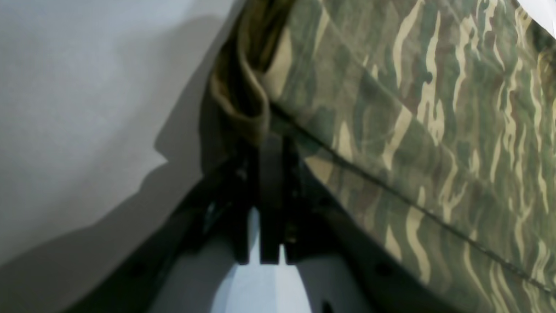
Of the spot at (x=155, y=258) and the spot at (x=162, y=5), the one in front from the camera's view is the spot at (x=155, y=258).
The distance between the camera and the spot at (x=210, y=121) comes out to 11.4 cm.
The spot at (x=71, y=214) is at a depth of 8.5 cm.
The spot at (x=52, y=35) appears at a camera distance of 8.9 cm.
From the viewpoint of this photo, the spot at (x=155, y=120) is 10.4 cm away.
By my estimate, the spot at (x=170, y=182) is 10.5 cm from the camera.
